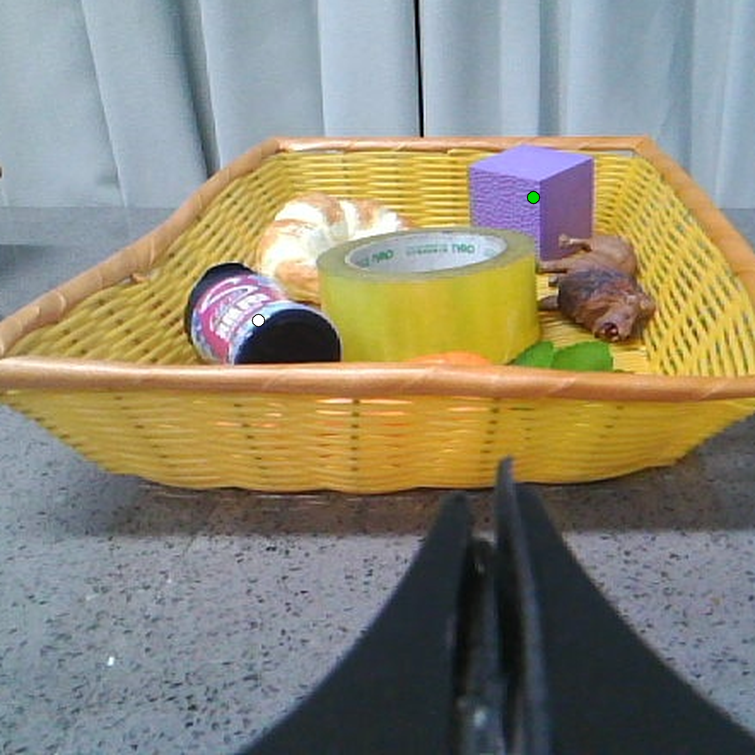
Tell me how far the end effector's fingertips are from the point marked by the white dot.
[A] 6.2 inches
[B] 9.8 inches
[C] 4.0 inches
B
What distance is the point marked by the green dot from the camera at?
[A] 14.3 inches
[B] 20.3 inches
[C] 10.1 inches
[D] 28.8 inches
B
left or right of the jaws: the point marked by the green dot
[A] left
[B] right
B
